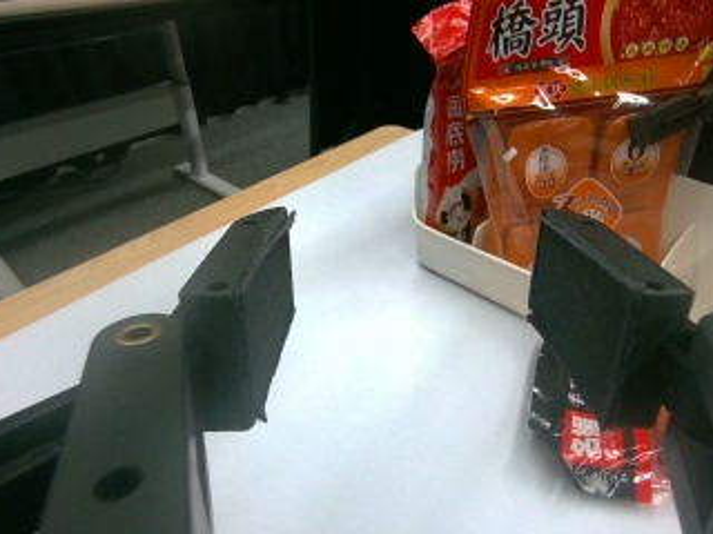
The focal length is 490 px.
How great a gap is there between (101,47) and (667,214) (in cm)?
212.6

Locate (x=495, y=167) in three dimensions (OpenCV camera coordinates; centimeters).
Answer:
(9.9, -7.0, 33.9)

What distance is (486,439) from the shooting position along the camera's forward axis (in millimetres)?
292

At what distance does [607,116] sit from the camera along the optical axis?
0.319 meters

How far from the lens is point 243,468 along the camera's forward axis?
0.920ft

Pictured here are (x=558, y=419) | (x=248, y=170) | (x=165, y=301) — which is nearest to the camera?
(x=558, y=419)

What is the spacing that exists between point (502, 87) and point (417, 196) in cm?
11.7

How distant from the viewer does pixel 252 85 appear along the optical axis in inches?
100.79

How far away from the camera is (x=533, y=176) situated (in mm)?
335

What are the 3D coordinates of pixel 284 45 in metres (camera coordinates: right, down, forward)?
(-0.382, -1.181, 2.596)

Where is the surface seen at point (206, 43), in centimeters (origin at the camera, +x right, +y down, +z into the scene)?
(-69.7, -104.3, 228.7)

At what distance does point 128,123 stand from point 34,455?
187.8 centimetres

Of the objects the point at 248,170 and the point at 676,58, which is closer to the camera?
the point at 676,58

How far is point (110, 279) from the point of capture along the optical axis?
0.448 metres

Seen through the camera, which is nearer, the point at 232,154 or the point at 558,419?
the point at 558,419

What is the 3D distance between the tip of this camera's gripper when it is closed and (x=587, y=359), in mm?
44

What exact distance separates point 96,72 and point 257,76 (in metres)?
0.827

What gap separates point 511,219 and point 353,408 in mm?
176

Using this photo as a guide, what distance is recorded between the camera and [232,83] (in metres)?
2.468

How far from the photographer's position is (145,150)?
2.240 metres

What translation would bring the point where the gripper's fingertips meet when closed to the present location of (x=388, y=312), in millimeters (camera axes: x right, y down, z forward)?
(15, 41, 277)

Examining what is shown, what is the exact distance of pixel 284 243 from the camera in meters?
0.099

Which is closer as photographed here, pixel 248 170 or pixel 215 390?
pixel 215 390

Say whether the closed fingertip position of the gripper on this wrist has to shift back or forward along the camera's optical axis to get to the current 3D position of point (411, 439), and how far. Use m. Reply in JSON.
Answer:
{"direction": "forward", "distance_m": 0.186}

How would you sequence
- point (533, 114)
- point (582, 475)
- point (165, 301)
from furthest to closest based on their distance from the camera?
point (165, 301) > point (533, 114) > point (582, 475)

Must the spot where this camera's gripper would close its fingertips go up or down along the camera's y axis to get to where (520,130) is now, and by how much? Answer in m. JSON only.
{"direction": "up", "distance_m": 0.088}

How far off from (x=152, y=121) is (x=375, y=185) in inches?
58.71
